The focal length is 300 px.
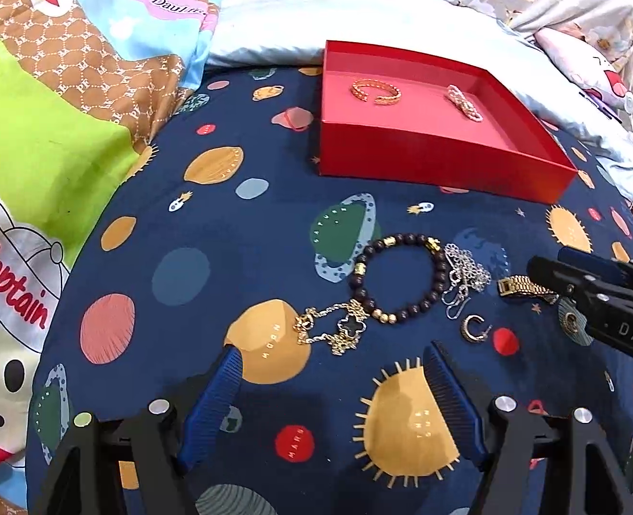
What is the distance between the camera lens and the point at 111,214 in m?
0.202

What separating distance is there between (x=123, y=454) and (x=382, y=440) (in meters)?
0.117

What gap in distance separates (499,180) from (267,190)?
192 mm

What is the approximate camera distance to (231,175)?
0.223m

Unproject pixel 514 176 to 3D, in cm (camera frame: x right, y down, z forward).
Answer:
(16.8, -7.1, 20.4)

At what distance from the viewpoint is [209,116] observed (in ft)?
0.928

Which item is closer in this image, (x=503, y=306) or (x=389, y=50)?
(x=503, y=306)

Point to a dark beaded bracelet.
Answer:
(400,278)

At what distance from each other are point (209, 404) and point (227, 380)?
17 millimetres

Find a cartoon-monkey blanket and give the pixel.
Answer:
[43,113]

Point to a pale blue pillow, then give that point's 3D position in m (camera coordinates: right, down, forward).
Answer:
(311,17), at (-0.015, -0.458, 0.425)

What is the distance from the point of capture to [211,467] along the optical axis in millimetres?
112

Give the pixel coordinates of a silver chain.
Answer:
[467,274]

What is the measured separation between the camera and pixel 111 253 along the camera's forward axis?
0.180 m

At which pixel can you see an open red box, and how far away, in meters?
(446, 166), 0.205 meters

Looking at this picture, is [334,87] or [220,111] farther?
[334,87]

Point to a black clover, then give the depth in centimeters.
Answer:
(352, 326), 15.9 centimeters

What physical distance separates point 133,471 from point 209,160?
0.236 meters

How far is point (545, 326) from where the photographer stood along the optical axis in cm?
15.9

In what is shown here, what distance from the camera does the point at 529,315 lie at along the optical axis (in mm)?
164

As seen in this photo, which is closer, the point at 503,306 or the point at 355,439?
the point at 355,439

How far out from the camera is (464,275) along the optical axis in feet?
0.582

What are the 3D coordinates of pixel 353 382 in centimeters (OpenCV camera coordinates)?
(1.8, 6.4, 14.1)
